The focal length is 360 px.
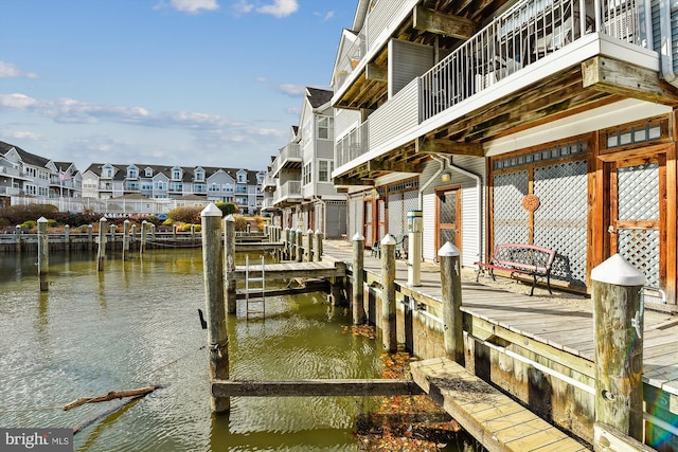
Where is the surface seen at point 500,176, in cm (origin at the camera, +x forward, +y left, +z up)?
(857, -383, 118)

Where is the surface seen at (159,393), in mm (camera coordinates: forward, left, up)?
(6008, 2984, -2781)

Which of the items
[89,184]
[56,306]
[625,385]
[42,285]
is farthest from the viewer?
[89,184]

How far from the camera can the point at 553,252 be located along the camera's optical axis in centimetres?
666

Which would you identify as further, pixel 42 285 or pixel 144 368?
pixel 42 285

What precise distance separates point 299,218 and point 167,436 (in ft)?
95.0

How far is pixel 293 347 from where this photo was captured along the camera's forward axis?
8195 mm

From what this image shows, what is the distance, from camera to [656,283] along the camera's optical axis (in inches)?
215

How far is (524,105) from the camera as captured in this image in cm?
633

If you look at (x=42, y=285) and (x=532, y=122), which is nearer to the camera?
(x=532, y=122)

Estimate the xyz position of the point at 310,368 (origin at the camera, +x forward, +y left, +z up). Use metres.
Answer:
(7.03, 0.55, -2.78)

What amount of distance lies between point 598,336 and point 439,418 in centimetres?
257

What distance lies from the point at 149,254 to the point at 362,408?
87.9 feet

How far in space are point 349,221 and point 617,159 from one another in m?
14.3

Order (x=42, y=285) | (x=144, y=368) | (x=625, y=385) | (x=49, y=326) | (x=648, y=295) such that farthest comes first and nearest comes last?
(x=42, y=285) → (x=49, y=326) → (x=144, y=368) → (x=648, y=295) → (x=625, y=385)

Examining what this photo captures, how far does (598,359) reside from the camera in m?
2.97

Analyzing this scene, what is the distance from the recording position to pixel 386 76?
468 inches

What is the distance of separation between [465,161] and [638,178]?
4.48 meters

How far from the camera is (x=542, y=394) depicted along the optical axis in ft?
13.6

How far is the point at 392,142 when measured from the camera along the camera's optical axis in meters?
9.86

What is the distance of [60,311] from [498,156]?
13.6m

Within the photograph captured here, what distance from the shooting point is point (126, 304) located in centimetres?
1252

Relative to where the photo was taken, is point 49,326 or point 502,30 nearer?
point 502,30
